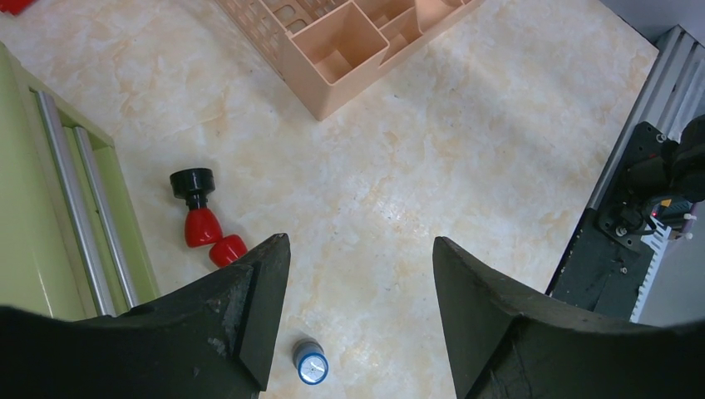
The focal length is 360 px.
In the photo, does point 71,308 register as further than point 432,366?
No

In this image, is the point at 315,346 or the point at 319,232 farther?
the point at 319,232

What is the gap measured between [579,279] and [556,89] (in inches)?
10.81

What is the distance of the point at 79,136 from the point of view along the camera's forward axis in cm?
29.9

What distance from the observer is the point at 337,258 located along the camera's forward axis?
407 millimetres

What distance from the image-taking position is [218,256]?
0.351m

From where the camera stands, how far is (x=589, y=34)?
0.564 metres

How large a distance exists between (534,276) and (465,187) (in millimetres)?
144

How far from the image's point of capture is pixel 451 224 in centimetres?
44.7

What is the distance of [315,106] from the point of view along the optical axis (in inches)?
16.17

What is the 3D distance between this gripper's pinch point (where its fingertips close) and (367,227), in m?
0.273

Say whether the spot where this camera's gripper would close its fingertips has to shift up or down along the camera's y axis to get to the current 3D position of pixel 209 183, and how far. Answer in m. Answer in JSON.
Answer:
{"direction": "up", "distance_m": 0.036}

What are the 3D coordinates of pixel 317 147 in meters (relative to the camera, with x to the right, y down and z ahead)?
(-0.048, -0.062, 0.426)

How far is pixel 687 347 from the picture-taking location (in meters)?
0.037

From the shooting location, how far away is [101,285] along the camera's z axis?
23.6 centimetres

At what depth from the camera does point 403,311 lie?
41.3 centimetres

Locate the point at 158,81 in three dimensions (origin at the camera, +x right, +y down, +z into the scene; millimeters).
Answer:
(-224, -133, 399)

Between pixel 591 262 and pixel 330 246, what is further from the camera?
pixel 591 262

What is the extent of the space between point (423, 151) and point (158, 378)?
425 mm

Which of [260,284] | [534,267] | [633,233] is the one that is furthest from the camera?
[633,233]

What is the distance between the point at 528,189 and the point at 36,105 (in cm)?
51.1

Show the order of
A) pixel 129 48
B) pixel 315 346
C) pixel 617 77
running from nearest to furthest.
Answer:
pixel 315 346, pixel 129 48, pixel 617 77

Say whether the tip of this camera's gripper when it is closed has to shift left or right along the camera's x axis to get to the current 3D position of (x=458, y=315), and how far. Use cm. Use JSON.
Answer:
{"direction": "right", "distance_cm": 3.0}

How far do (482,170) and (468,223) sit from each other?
7.4 centimetres

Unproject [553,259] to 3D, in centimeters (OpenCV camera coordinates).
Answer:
(25.7, 7.9, 47.1)

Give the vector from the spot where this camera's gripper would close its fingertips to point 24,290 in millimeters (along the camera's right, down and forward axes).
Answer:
(-174, 28, 36)

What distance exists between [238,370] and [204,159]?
0.345 m
